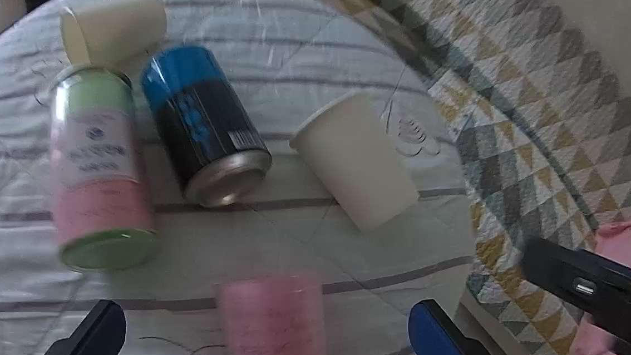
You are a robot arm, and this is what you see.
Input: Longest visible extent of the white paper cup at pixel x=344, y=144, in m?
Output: 0.092
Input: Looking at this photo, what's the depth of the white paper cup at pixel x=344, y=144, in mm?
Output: 230
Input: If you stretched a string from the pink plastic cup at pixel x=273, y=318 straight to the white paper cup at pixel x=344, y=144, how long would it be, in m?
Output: 0.126
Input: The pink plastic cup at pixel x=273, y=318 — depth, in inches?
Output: 6.8
